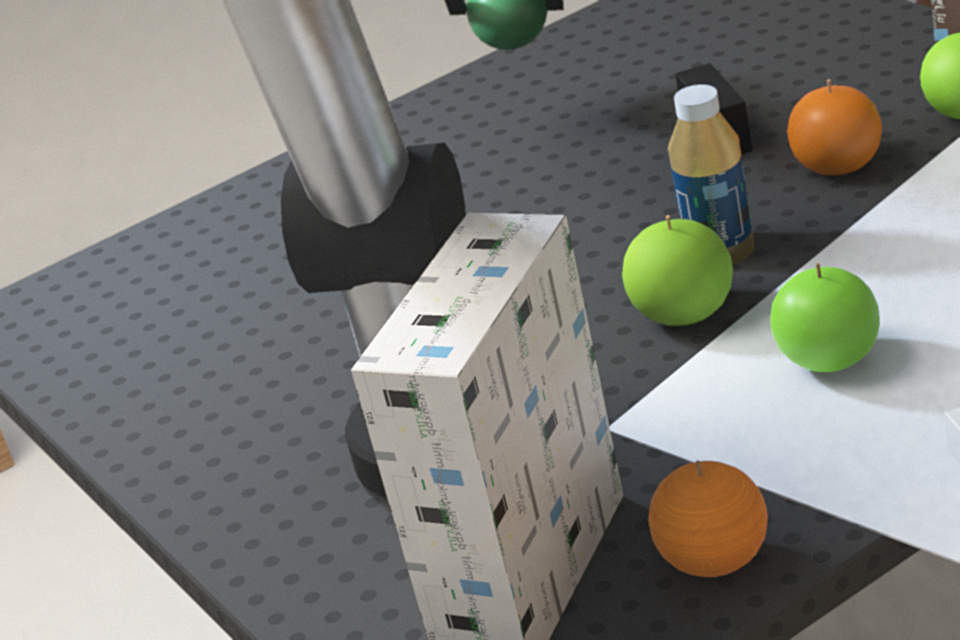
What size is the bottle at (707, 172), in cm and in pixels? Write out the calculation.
Real span ≈ 10.8 cm
Opposite edges: (694, 86), (717, 234)
Span in pixels = √((717 − 694)² + (234 − 86)²) = 150 px
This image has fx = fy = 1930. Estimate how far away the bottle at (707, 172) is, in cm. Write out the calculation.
Depth = focal length × real span / span in pixels = 1930 × 10.8 / 150 = 139.0 cm
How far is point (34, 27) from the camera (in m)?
3.869
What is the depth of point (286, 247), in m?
1.160
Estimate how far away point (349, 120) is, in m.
1.087
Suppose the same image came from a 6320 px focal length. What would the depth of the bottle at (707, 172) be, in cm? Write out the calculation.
Depth = focal length × real span / span in pixels = 6320 × 10.8 / 150 = 455.0 cm
